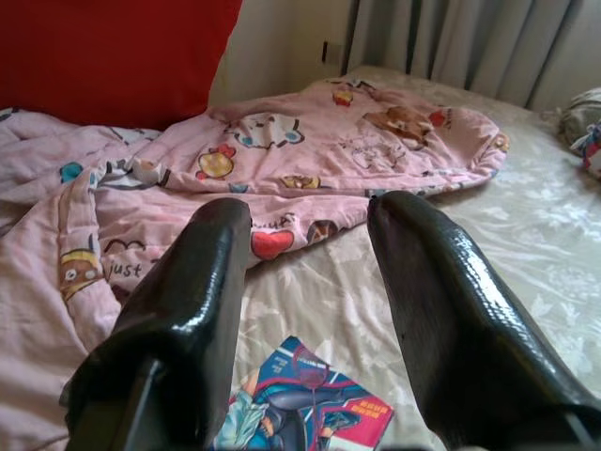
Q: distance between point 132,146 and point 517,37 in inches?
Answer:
47.7 inches
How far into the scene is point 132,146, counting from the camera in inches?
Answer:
27.0 inches
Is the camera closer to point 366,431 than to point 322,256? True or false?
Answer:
true
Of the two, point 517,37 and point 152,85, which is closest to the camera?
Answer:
point 152,85
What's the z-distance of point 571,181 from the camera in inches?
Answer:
35.2 inches
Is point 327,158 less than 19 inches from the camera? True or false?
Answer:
false
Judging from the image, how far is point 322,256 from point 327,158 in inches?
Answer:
11.1 inches
